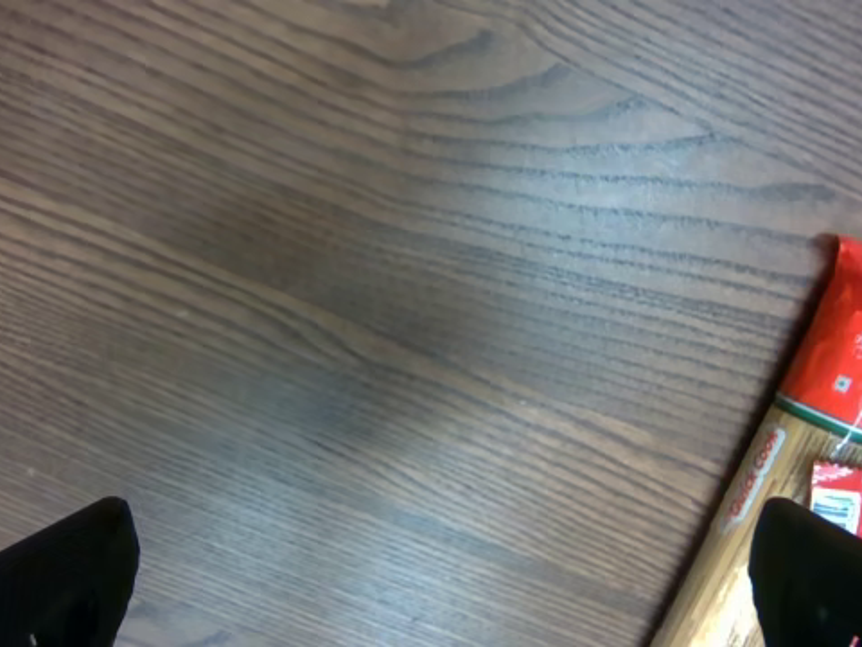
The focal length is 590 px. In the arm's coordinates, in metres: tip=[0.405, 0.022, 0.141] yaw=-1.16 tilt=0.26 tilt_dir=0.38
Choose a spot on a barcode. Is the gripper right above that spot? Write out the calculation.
Barcode: at (834, 502)
Going straight down, the gripper lands at: (430, 338)
Error right in the picture ~ 0.150 m
Error up in the picture ~ -0.052 m
Picture right, in the arm's axes = (cos(yaw), sin(yaw)) = (cos(-1.16), sin(-1.16)) = (0.399, -0.917)
Picture up, in the arm's axes = (-sin(yaw), cos(yaw)) = (0.917, 0.399)
Move = error right * picture right + error up * picture up = 0.150 * (0.399, -0.917) + (-0.052) * (0.917, 0.399) = (0.012, -0.158) m
New position = tip + move = (0.405, 0.022) + (0.012, -0.158) = (0.417, -0.136) m
Length of the move = sqrt(0.012**2 + (-0.158)**2) = 0.158 m
Lined up (within 0.02 m)? 0.158 >= 0.02, so no
